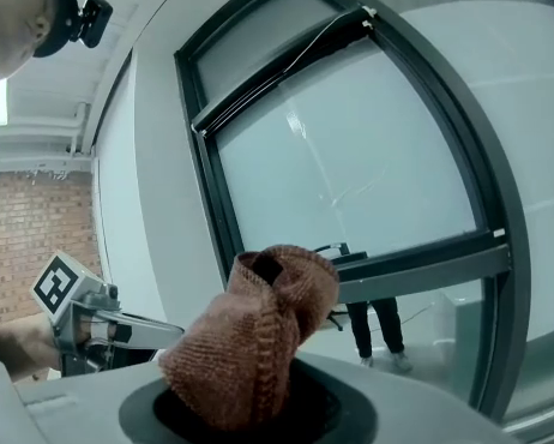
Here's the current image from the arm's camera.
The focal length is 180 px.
Question: How much distance separates the camera from pixel column 90, row 258? [cm] Leave out the unit.
Answer: 115.1

Question: I want the one farther from the camera, pixel column 300, row 256 or the cloth @ column 254, row 327.
Answer: pixel column 300, row 256

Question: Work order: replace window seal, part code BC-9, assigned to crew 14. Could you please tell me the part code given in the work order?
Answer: Part code BC-9

Question: From where this photo was taken, how far away is pixel column 106, row 331? [cm] Leave out the unit.
Answer: 11.4

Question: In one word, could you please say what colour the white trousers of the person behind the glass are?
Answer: Black

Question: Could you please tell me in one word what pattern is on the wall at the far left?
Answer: Brick

Question: What's the camera's distance to pixel column 386, row 227? [cm] Leave out the unit.
Answer: 52.3

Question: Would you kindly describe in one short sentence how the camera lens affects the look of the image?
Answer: The wide-angle lens makes straight edges, such as the window frame, look curved.

